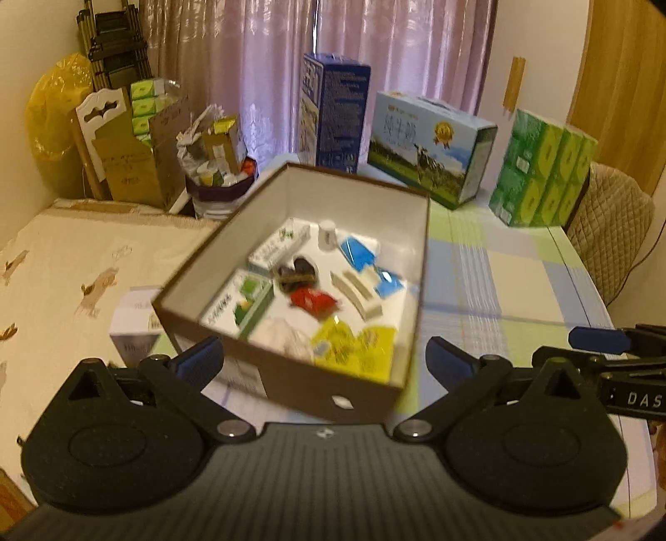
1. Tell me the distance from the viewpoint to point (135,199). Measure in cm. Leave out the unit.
106.7
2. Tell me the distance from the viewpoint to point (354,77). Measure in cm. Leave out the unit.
48.7
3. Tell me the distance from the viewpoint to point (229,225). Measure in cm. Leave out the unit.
38.2
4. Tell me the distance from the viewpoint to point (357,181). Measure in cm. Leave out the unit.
49.2
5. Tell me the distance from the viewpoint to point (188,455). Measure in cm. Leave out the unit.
4.8
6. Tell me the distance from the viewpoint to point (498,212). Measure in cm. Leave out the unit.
65.4
